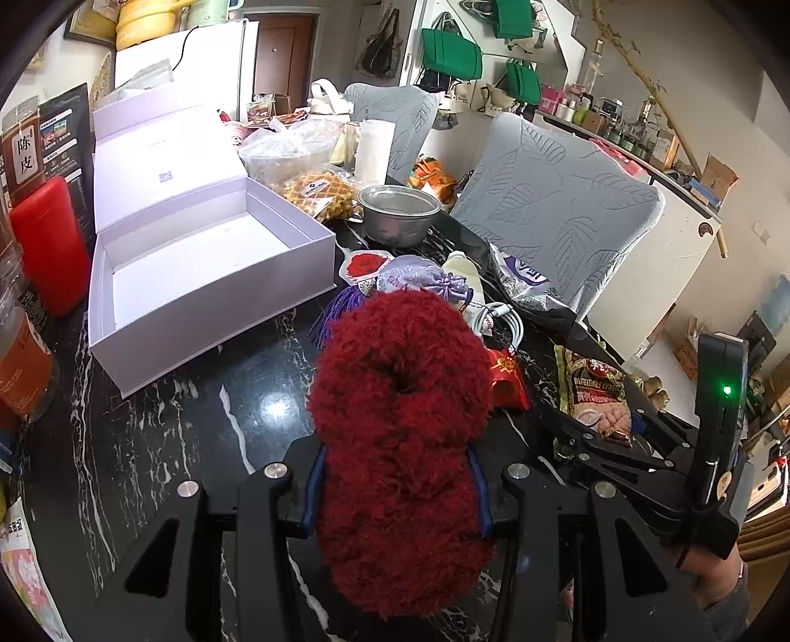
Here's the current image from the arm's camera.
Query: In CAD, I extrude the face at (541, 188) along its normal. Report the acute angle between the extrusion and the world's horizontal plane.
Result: 27°.
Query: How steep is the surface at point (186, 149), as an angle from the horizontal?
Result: 29°.
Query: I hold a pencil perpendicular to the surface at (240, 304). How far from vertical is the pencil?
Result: 89°.
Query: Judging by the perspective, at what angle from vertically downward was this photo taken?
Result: 47°.
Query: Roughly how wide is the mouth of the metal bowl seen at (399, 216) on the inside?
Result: 8.9 cm.
